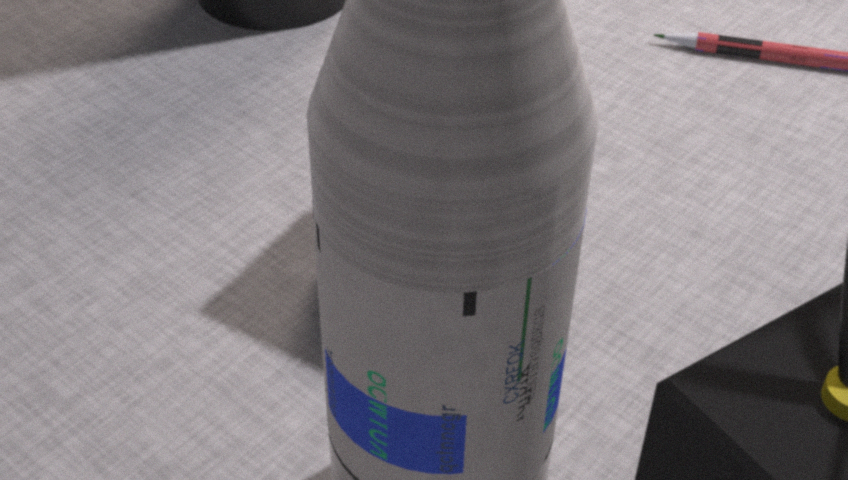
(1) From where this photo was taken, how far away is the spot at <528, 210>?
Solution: 21 cm
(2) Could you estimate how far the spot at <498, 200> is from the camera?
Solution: 21 cm
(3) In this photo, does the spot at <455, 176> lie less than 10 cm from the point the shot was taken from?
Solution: No
